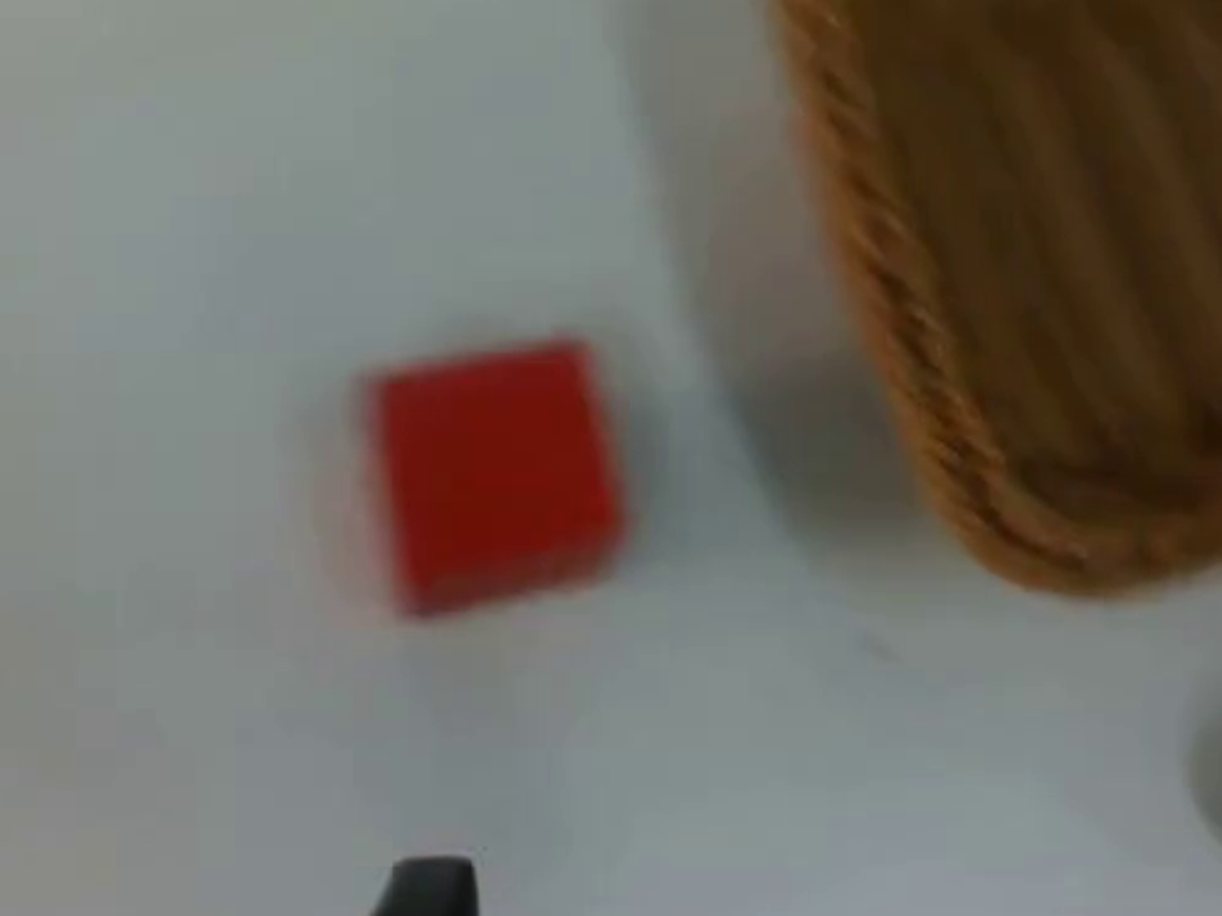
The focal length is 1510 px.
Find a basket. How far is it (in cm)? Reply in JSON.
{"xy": [1050, 104], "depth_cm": 40.8}
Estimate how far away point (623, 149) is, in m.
0.406
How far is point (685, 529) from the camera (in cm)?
36.9
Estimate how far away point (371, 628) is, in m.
0.356
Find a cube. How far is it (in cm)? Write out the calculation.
Position in the image: (497, 467)
Edge pixels: (472, 357), (519, 592)
Apparent span = √((519 - 472)² + (592 - 357)²) = 240 px
Physical span ≈ 5.3 cm
Distance = focal length × physical span / apparent span = 1510 × 5.3 / 240 = 33.3 cm
